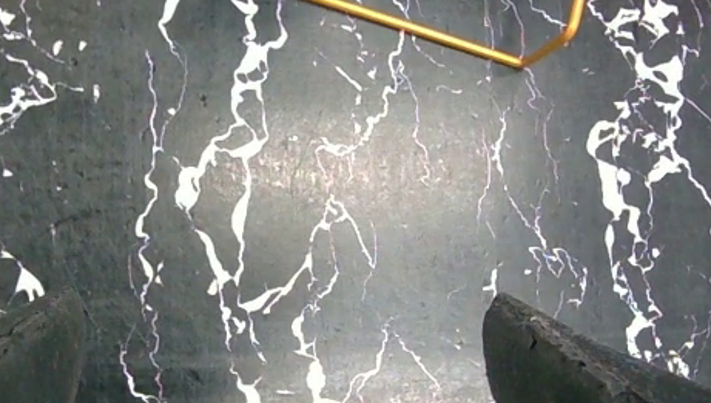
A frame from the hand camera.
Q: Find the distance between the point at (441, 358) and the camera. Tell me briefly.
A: The depth at the point at (441, 358) is 33.6 cm.
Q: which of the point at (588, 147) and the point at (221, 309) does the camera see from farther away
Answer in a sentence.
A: For the point at (588, 147) versus the point at (221, 309), the deeper object is the point at (588, 147).
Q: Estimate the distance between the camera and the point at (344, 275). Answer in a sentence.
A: The camera is separated from the point at (344, 275) by 33.0 cm.
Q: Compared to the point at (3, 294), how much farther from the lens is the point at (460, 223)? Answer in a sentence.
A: Subtracting the depth of the point at (3, 294) from that of the point at (460, 223) gives 4.9 cm.
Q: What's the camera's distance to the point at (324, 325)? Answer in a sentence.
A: The z-distance from the camera to the point at (324, 325) is 32.5 cm.
